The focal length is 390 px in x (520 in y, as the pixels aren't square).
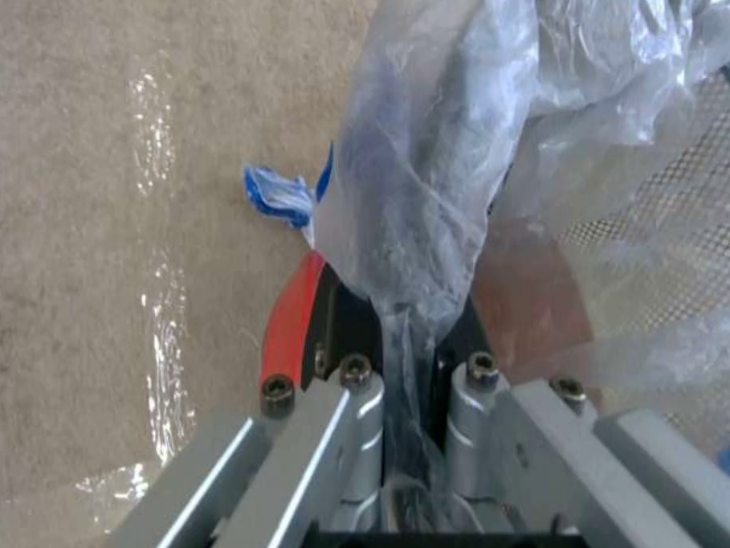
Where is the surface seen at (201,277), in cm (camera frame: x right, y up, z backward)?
(-17.4, -0.3, -41.5)

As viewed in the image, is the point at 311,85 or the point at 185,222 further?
the point at 311,85

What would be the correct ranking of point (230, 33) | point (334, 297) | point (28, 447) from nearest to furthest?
point (334, 297), point (28, 447), point (230, 33)

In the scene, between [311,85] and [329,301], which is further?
[311,85]

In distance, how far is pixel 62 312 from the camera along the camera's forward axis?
0.372 m

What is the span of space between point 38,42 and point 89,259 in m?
0.179

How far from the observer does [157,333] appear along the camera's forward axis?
1.295 feet

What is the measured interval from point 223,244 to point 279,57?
0.609 feet

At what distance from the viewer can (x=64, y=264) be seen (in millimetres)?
378

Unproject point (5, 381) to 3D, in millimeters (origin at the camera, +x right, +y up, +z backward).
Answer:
(-333, -74, -352)

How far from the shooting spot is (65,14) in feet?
1.332

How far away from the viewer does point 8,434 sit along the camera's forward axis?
1.141ft

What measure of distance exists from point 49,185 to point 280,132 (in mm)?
237

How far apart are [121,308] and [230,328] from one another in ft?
0.349

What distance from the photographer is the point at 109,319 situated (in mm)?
384

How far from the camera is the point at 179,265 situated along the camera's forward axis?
0.409m

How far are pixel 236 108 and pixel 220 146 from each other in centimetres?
4.0

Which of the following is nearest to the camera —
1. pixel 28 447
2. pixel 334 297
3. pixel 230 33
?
pixel 334 297

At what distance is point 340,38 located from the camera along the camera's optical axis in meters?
0.499

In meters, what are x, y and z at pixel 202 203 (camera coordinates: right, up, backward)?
(-0.177, 0.058, -0.424)

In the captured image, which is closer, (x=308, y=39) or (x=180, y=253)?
(x=180, y=253)

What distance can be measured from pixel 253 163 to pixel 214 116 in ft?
0.191

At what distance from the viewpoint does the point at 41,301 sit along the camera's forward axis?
368 millimetres
